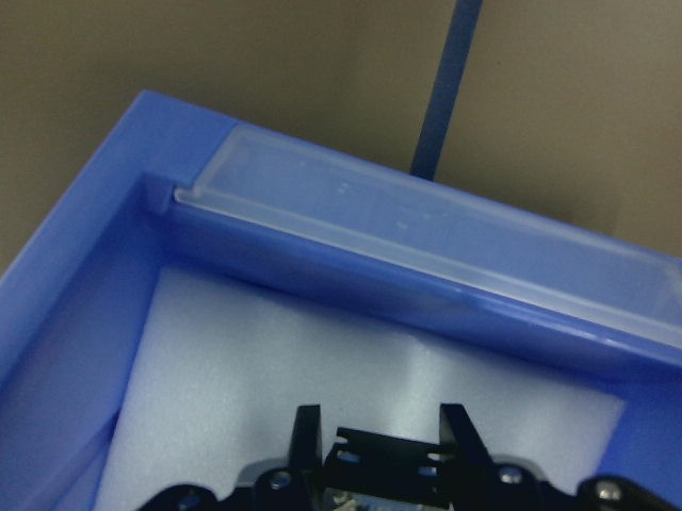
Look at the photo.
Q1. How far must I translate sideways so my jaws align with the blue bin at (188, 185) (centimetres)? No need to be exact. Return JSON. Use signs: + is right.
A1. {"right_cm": -5}

